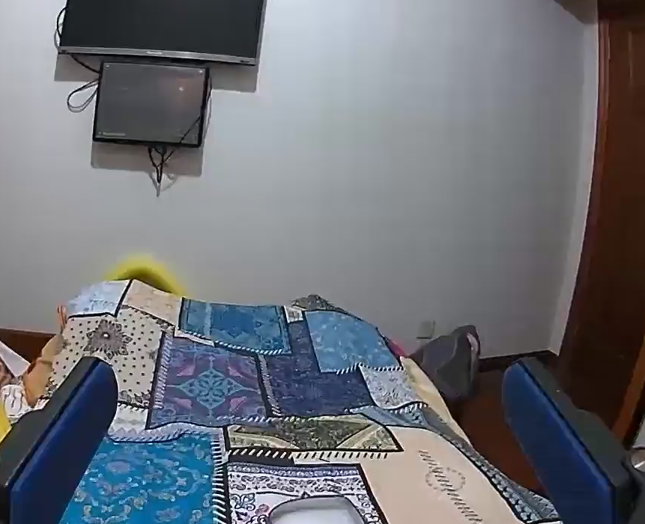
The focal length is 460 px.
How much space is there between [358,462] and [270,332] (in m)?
0.539

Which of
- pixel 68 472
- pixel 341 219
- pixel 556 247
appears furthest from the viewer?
pixel 556 247

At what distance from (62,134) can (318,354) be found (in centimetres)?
124.4

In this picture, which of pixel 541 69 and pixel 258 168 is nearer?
pixel 258 168

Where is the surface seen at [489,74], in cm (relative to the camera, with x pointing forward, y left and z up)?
(188.1, -76.9, 84.3)

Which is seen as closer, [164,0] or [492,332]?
[164,0]

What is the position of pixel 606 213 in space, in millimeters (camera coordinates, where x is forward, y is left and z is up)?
(1974, -1414, 217)

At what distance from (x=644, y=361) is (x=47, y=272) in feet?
6.827

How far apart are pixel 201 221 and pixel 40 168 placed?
25.99 inches

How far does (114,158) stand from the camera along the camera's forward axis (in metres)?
1.539

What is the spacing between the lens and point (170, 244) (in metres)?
1.670

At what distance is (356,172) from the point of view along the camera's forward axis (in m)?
1.810

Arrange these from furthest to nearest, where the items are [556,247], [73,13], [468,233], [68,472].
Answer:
1. [556,247]
2. [468,233]
3. [73,13]
4. [68,472]

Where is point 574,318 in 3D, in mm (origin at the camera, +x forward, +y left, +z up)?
(2178, -1338, -317)

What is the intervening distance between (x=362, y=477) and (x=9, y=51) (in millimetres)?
1805

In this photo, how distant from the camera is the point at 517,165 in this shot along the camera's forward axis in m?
2.024

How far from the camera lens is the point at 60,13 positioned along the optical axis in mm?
1342

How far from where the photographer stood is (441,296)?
2067 mm

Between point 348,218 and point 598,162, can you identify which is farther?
point 598,162

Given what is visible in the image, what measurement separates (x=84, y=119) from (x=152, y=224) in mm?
479

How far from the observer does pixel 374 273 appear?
193.6 centimetres

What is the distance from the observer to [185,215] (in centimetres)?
166.2

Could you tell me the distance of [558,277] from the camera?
2.266m
